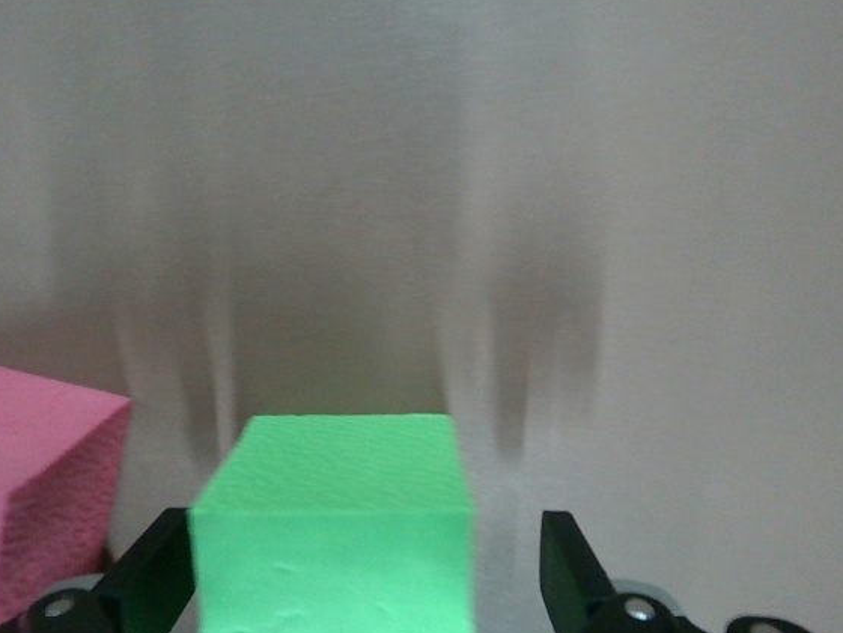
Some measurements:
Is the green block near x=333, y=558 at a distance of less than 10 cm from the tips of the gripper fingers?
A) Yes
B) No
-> A
